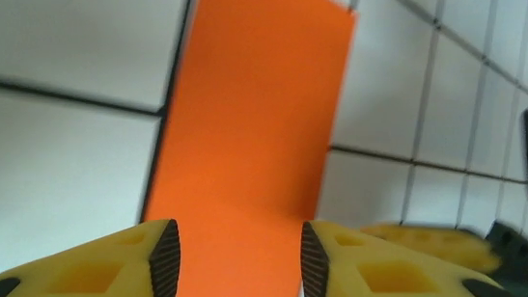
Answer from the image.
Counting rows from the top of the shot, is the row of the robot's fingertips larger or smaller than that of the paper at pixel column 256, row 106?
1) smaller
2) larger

2

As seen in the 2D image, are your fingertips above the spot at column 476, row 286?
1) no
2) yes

2

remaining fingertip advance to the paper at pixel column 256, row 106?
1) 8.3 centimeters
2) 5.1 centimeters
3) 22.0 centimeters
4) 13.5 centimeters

1

